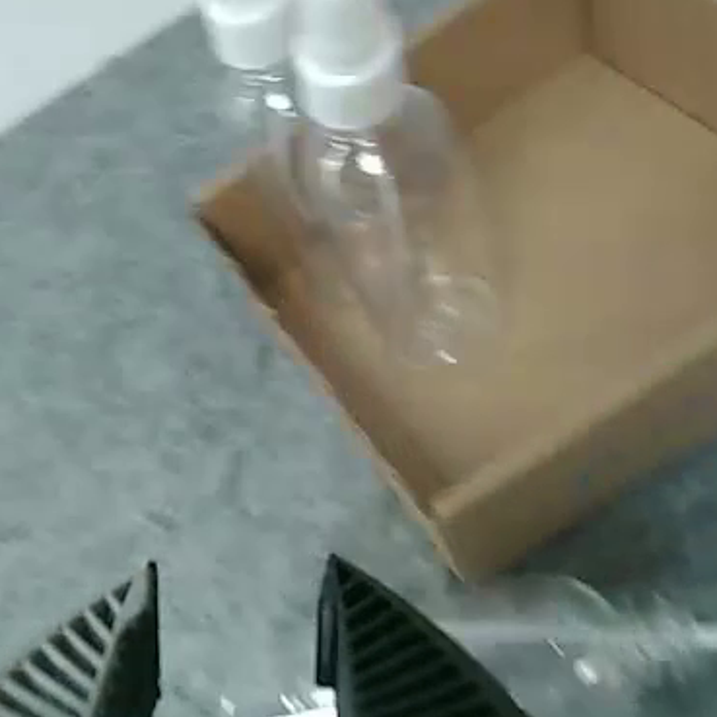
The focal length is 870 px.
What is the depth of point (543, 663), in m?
0.240
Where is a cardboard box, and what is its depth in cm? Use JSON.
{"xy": [671, 140], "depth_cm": 30.2}
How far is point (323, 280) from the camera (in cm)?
33.4
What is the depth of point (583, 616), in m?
0.242
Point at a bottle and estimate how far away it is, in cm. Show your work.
Position in the image: (387, 175)
Endpoints: (309, 196), (449, 128)
Apparent size = √((449 - 309)² + (196 - 128)²) = 156 px
True size ≈ 4.1 cm
Depth = focal length × true size / apparent size = 870 × 4.1 / 156 = 22.9 cm
